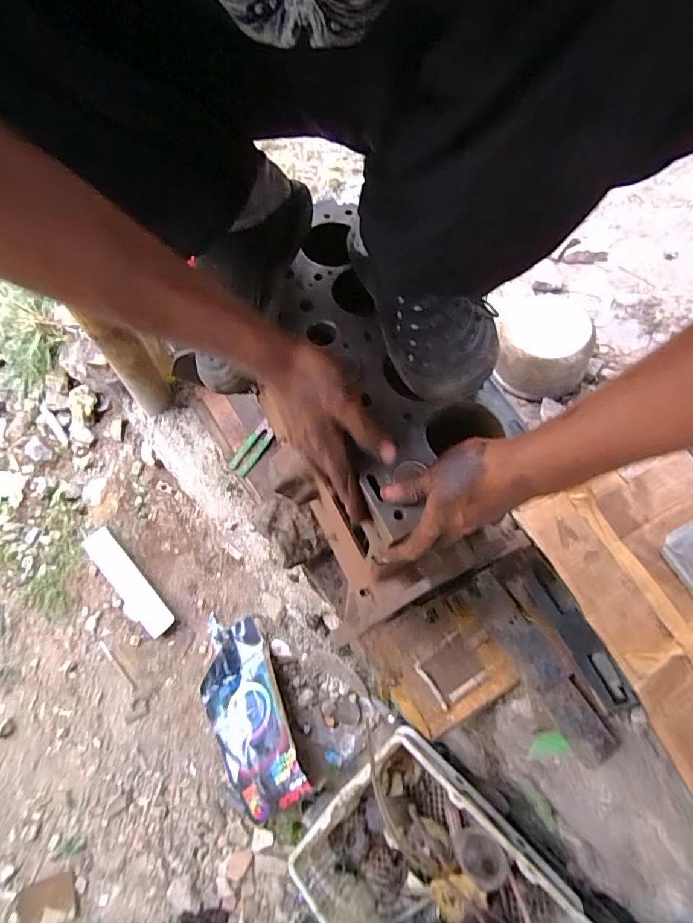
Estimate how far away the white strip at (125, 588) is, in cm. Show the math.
Edges: (89, 534), (164, 634)
Actual span ~ 37.8 cm
Span in pixels = sqrt((164 - 89)**2 + (634 - 534)**2) = 125 px
Focal length ~ 460 px
Depth = focal length * actual span / span in pixels = 460 * 37.8 / 125 = 139.1 cm
